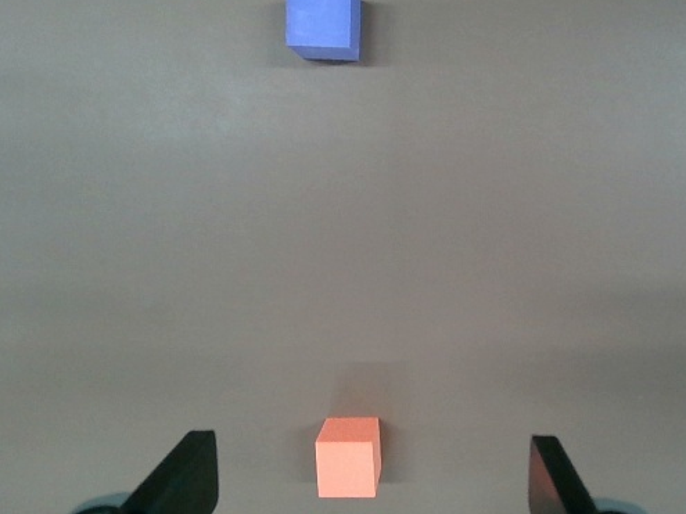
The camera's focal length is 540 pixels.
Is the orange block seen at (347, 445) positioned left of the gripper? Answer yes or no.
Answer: Yes
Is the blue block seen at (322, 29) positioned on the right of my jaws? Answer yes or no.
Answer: No
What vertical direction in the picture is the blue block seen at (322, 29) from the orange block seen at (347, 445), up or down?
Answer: Up
